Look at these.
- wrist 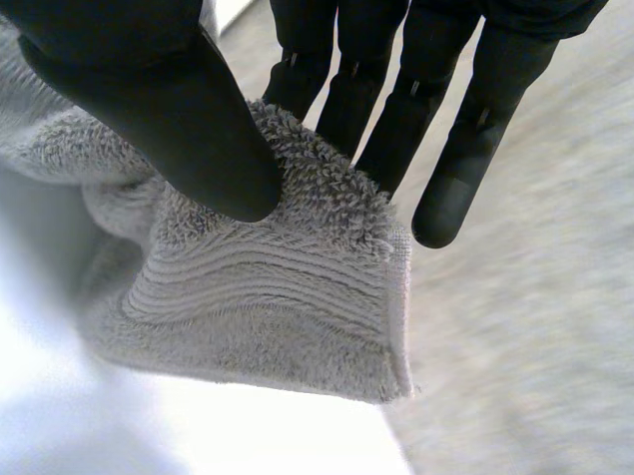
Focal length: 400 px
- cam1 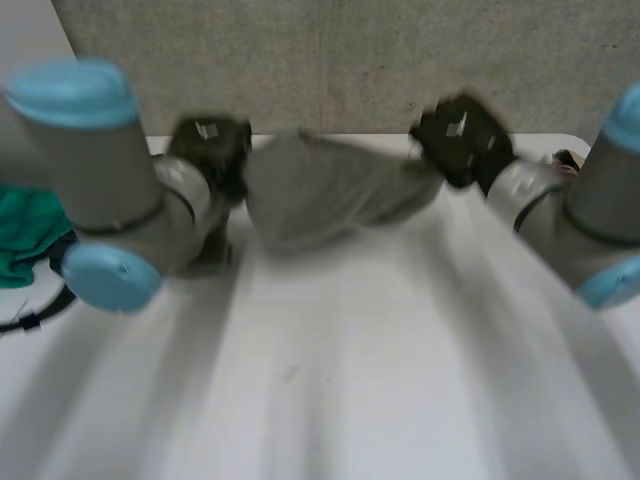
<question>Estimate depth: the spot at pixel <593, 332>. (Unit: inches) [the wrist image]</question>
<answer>It's roughly 18.6 inches from the lens.</answer>
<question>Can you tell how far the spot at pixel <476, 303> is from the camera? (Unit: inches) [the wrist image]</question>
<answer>Roughly 21.1 inches from the viewpoint.</answer>
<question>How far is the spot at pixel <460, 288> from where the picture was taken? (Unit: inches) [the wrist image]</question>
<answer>The camera is 21.6 inches from the spot at pixel <460, 288>.</answer>
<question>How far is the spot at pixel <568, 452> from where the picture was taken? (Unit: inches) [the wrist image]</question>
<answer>I'd say 19.7 inches.</answer>
